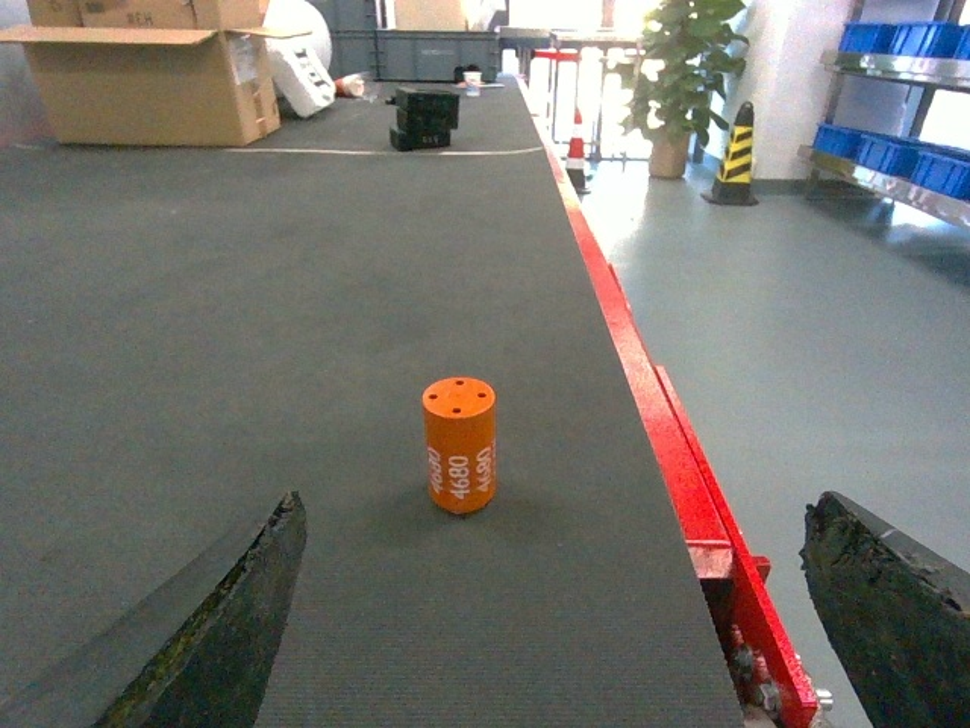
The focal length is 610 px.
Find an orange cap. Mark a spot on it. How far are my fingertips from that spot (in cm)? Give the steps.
Where the fingertips would meet: pixel (549, 515), depth ≈ 10.1 cm
Orange cap: pixel (458, 443), depth ≈ 36.1 cm
Ahead = object depth − fingertip depth = 36.1 − 10.1 = 26.0 cm
Right of the fingertips ≈ -3.1 cm
Down from the fingertips ≈ 1.6 cm
Distance = √(ahead² + right² + down²) = √(26.0² + (-3.1)² + 1.6²) = 26.2 cm
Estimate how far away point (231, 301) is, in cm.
69.2
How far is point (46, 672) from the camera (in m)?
0.298
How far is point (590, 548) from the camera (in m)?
0.369
